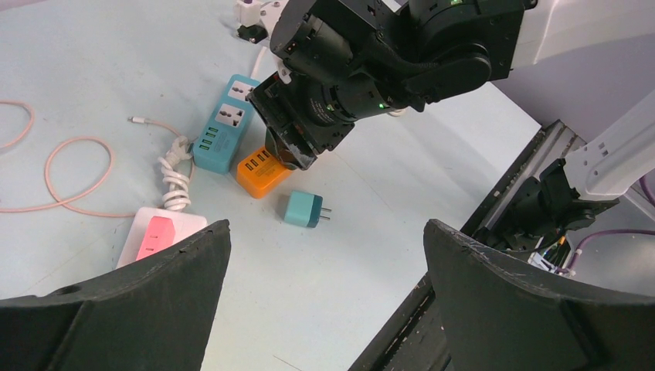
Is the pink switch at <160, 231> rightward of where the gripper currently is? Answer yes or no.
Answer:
no
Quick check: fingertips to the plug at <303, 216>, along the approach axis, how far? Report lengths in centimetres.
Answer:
roughly 17.0cm
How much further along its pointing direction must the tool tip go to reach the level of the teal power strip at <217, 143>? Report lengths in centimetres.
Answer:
roughly 25.1cm
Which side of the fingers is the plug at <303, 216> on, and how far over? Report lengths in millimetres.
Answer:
32mm to the left
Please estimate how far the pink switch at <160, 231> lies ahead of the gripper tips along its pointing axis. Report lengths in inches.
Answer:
roughly 3.6in
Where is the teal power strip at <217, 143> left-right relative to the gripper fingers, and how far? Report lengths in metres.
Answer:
0.149m to the left
